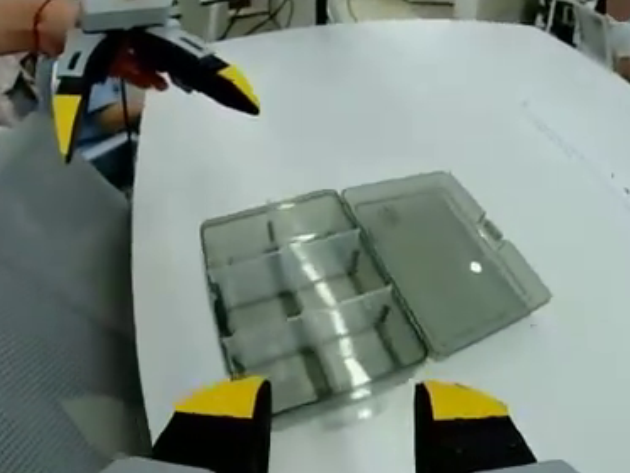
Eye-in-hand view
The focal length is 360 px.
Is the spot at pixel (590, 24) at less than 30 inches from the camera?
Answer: nope
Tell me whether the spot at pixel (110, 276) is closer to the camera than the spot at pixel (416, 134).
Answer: yep
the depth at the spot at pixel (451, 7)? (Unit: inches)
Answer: 150.2
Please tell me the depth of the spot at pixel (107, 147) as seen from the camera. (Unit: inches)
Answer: 29.9
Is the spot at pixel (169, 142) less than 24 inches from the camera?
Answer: yep
